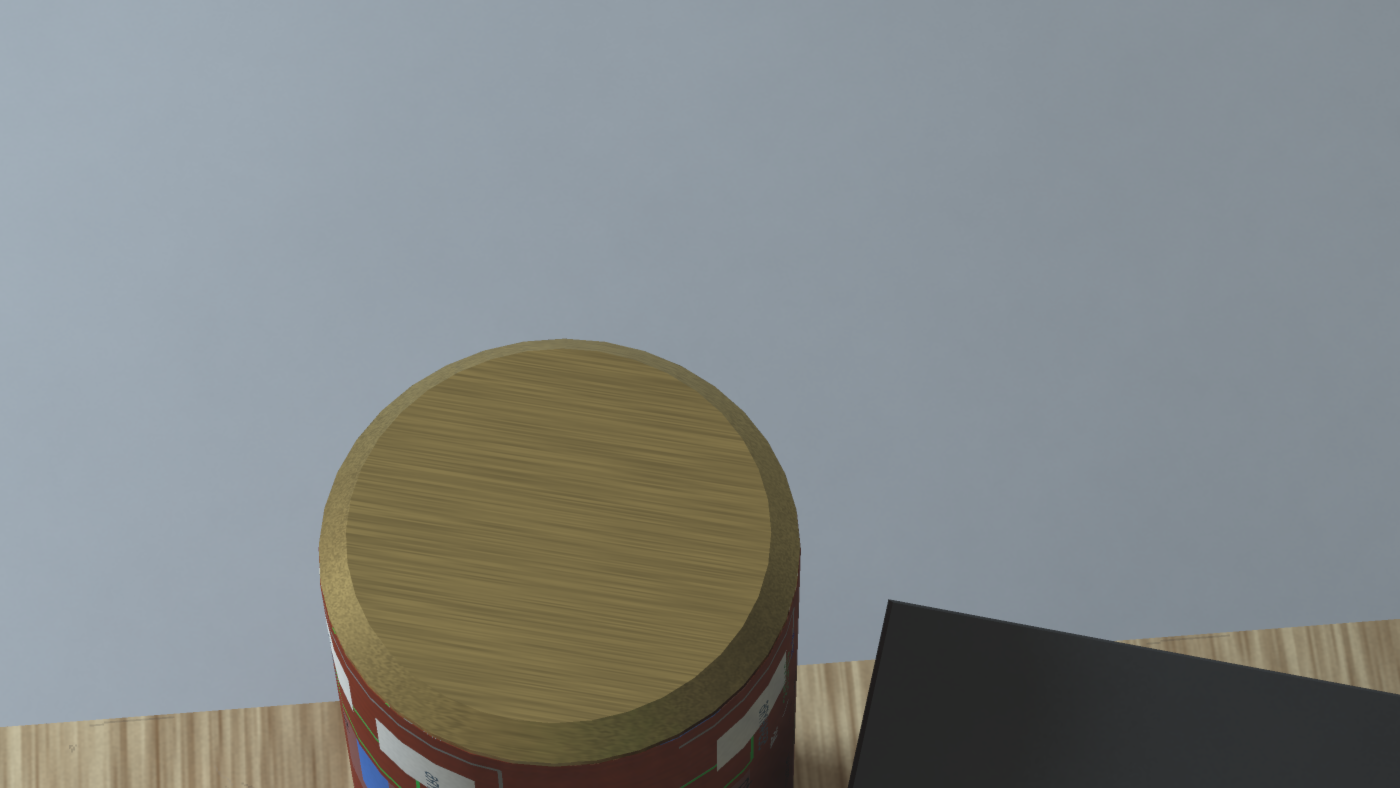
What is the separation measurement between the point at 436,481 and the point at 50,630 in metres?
0.147

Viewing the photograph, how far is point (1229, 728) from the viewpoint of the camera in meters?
0.627

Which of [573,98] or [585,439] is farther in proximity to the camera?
[573,98]

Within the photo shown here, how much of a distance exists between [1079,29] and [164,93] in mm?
163

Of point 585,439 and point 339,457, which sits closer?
point 585,439

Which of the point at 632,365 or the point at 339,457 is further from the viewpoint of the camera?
the point at 339,457

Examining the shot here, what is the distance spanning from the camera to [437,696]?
0.598 m

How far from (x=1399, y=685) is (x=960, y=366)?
0.305 feet

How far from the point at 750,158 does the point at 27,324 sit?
0.129m

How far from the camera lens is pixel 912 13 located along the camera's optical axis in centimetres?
80.2

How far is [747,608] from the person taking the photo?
60.4 centimetres

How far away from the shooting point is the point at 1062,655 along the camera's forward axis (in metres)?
0.633

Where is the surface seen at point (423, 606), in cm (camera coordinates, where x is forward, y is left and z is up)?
(60.5, 3.7, -2.9)

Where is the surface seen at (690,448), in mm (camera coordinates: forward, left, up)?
(617, 1, -7)

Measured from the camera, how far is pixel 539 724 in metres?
0.596

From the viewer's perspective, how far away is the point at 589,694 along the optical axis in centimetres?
59.8

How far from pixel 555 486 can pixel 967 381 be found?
164 mm

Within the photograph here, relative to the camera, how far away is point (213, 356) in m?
0.767

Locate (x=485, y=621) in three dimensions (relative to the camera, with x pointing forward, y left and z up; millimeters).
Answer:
(603, 29, -31)

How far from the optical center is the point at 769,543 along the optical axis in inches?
23.98
